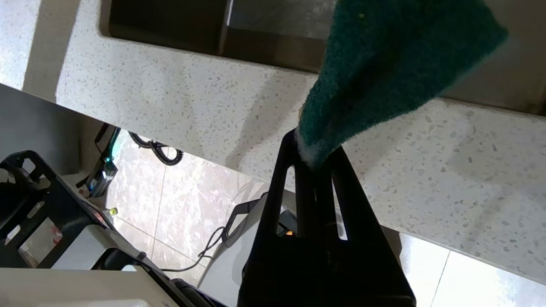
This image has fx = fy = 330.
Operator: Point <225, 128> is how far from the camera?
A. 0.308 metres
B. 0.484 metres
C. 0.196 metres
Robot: A. 0.308 metres
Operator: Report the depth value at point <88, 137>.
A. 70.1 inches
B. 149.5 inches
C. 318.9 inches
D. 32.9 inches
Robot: A. 70.1 inches
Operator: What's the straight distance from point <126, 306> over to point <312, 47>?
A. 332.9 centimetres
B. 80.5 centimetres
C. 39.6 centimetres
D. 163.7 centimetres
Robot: C. 39.6 centimetres
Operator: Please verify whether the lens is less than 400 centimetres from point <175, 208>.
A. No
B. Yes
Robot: B. Yes
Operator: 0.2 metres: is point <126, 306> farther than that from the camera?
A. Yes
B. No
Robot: A. Yes
